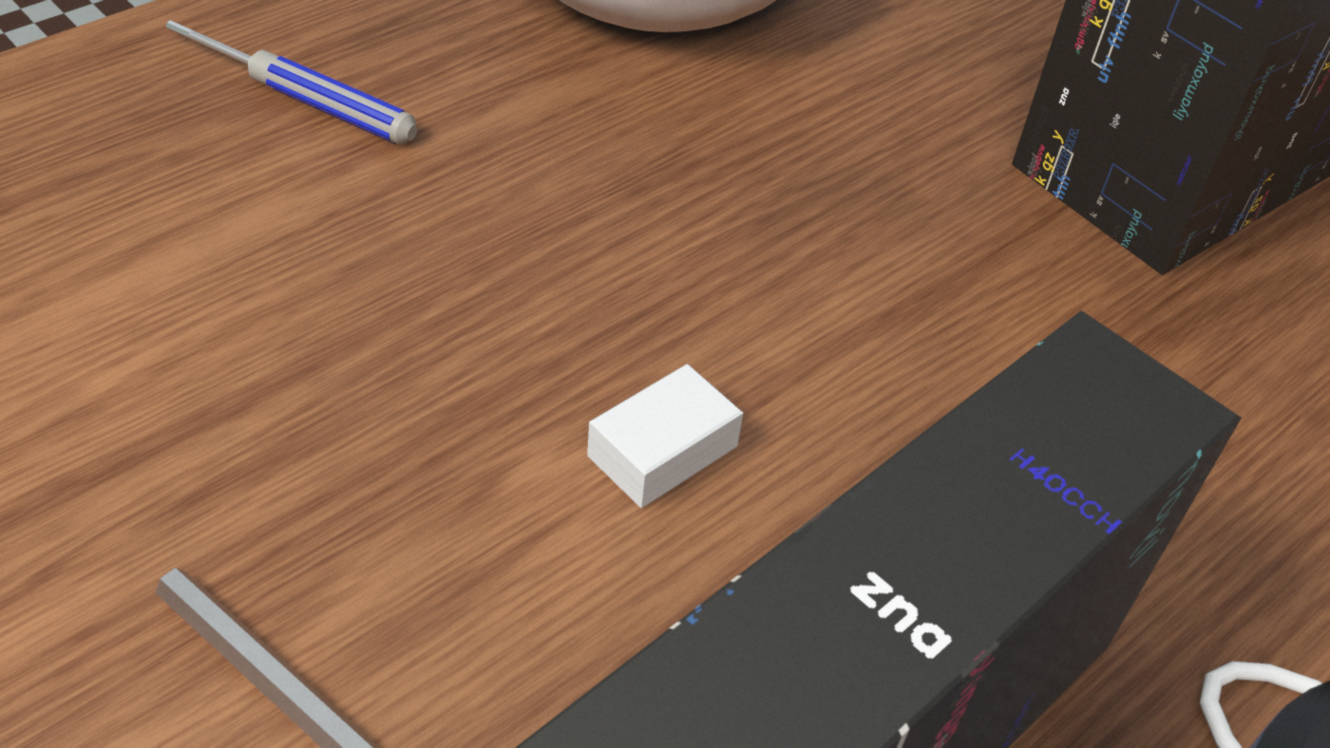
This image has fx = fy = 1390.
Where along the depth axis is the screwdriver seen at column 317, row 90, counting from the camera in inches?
17.2
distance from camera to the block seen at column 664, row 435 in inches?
13.6
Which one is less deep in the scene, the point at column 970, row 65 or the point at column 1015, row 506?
point at column 1015, row 506
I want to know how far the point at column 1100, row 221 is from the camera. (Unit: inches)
17.0
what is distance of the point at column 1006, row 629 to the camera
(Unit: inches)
9.0
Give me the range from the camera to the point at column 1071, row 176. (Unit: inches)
17.1
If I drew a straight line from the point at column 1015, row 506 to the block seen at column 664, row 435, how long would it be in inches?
4.6
